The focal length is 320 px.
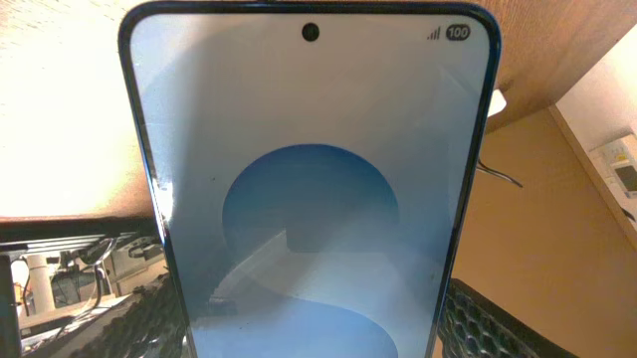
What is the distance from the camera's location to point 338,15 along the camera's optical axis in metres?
0.060

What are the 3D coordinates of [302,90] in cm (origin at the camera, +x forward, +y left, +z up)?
(6.5, 0.3, 1.8)

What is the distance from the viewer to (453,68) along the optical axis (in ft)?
0.209

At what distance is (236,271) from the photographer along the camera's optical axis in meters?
0.084

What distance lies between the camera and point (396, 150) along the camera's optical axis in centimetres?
7.1

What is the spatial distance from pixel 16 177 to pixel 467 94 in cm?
33.9

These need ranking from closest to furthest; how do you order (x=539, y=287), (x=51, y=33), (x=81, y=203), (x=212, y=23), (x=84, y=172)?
(x=212, y=23) < (x=51, y=33) < (x=84, y=172) < (x=81, y=203) < (x=539, y=287)

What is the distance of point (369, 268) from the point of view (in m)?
0.085

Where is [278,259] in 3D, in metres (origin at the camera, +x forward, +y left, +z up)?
(0.083, 0.010, -0.020)

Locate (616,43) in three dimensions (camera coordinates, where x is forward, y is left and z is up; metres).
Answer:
(0.522, -0.484, 0.223)

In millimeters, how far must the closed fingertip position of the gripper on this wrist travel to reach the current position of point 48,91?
205

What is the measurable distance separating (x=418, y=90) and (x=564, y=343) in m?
1.006

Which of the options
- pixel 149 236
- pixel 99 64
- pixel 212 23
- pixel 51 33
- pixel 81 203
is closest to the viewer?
pixel 212 23

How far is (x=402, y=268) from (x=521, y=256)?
91.5 cm

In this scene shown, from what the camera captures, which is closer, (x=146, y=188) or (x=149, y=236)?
(x=146, y=188)

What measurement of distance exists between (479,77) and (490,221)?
0.921 metres

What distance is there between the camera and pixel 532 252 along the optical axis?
821mm

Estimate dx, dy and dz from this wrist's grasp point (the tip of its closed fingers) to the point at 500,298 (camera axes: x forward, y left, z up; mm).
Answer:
(741, -473, -277)

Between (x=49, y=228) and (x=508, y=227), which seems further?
(x=508, y=227)

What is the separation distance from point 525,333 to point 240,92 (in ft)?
0.246

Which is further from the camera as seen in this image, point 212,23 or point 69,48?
point 69,48

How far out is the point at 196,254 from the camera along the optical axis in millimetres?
81

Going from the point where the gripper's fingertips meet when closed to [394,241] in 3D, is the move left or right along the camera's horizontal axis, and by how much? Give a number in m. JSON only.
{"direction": "right", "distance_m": 0.020}

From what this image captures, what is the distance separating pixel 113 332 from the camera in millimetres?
62

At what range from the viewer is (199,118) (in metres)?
0.067

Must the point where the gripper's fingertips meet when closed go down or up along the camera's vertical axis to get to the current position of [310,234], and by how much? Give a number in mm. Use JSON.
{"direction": "up", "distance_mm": 20}

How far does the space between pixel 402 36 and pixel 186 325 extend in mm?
93
